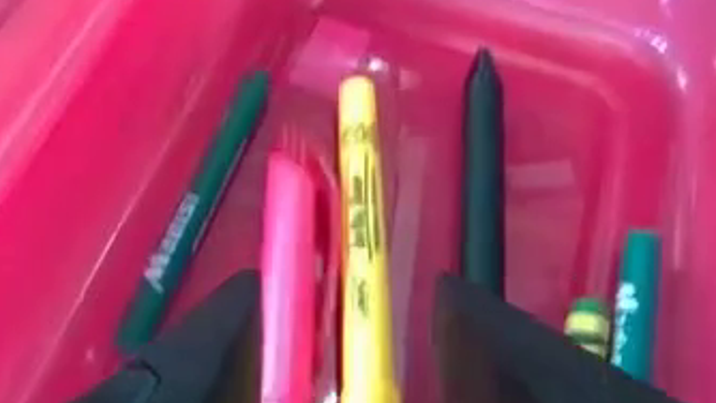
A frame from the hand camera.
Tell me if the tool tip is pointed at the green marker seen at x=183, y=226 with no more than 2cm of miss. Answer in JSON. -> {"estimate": false}
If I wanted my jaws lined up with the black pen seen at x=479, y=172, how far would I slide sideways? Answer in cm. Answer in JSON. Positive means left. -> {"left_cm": -3.1}
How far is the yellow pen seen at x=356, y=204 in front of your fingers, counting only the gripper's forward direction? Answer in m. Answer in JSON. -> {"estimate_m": 0.043}
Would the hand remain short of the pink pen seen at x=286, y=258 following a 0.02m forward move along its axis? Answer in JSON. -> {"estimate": true}
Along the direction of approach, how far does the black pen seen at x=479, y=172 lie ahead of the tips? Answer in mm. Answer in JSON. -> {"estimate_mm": 51}
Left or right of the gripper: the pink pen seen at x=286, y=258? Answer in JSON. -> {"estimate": "left"}
